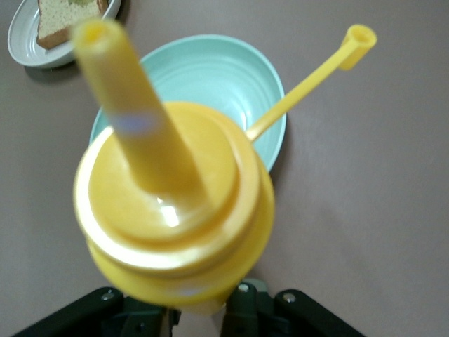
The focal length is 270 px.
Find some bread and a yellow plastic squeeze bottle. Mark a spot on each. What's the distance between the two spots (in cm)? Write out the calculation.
Bread: at (58, 14), depth ≈ 37.9 cm
Yellow plastic squeeze bottle: at (173, 189), depth ≈ 6.6 cm
Difference in the image plane ≈ 31.7 cm
Depth difference = 37.9 − 6.6 = 31.3 cm
Distance = √(difference in the image plane² + depth difference²) = √(31.7² + 31.3²) = 44.5 cm
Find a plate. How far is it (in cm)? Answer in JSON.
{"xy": [27, 53], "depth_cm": 39.8}
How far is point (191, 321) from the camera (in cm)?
21.5
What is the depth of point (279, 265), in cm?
20.7
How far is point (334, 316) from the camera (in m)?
0.098
